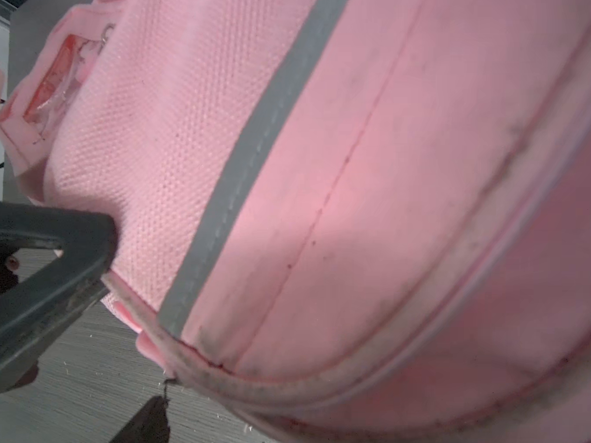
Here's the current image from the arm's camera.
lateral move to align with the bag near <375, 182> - right by 2 centimetres
